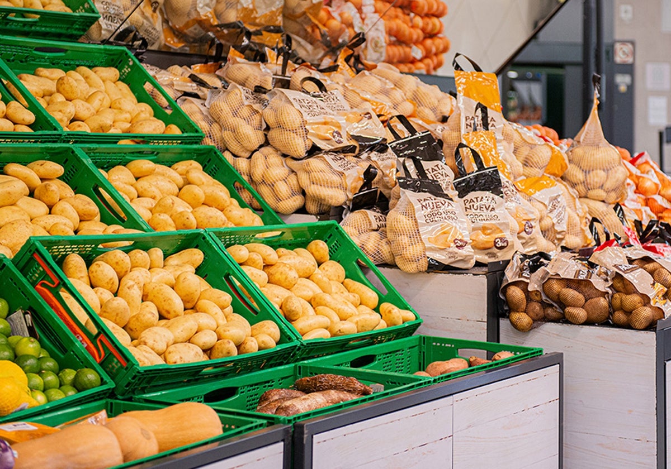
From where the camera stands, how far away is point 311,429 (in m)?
1.77

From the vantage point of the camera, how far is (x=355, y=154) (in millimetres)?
3570

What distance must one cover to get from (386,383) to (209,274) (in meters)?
0.74

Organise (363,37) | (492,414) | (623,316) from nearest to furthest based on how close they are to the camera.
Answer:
(492,414) → (623,316) → (363,37)

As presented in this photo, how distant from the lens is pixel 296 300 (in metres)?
2.63

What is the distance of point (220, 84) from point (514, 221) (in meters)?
1.59

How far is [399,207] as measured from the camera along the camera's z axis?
311cm

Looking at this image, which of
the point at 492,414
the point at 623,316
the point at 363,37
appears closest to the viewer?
the point at 492,414

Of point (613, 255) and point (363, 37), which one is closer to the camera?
point (613, 255)

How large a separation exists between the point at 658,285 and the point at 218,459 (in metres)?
1.86

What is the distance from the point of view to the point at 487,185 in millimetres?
3225

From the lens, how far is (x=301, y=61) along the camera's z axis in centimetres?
450

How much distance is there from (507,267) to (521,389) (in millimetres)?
635

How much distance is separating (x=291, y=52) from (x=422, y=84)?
0.74 m

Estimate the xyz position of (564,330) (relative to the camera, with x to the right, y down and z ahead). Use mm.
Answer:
(812, 342, 2852)

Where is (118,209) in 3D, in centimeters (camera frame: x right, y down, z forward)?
(-76, -9, 281)

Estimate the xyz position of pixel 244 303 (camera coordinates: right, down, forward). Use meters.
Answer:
(-0.29, 0.22, 2.58)

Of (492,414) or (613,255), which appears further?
(613,255)

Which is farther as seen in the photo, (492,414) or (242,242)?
(242,242)

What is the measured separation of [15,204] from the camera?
261 centimetres

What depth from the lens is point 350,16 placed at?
14.5ft

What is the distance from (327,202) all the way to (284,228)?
1.32 feet

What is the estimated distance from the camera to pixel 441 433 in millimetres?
2141
